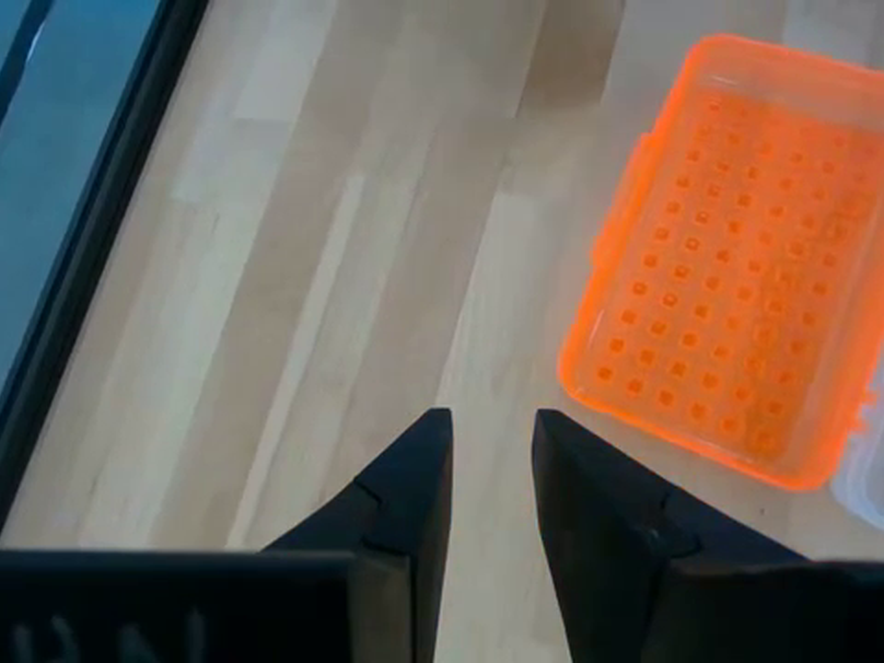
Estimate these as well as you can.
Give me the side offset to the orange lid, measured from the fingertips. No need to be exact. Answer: 159 mm right
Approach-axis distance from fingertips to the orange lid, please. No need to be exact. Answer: 219 mm
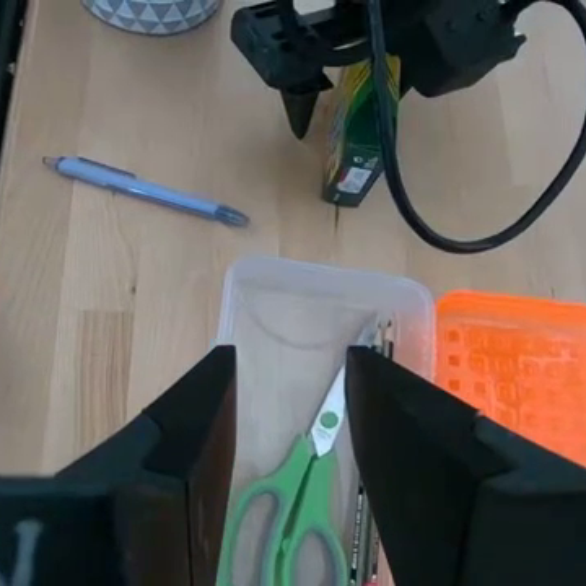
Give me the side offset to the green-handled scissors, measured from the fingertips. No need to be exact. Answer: 24 mm right
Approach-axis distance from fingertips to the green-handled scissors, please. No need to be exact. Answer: 156 mm
